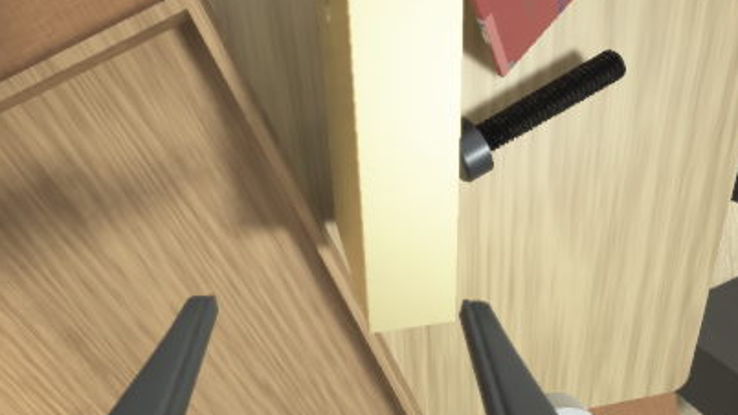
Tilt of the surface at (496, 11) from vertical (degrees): 51
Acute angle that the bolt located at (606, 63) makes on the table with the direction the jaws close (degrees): 31
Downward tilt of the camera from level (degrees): 67
